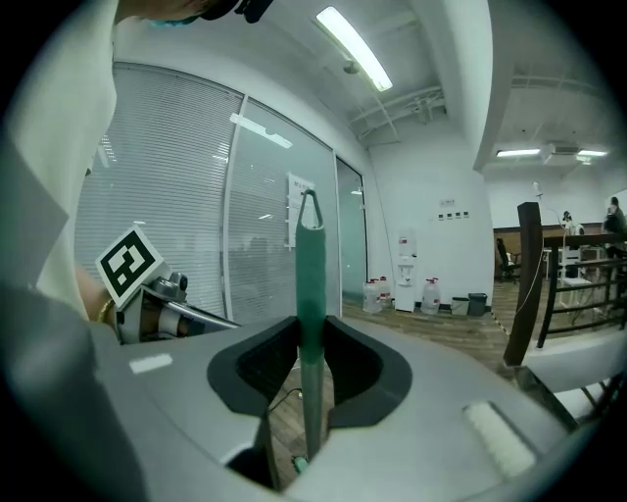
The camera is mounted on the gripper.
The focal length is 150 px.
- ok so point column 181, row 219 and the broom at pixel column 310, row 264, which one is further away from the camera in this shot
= point column 181, row 219
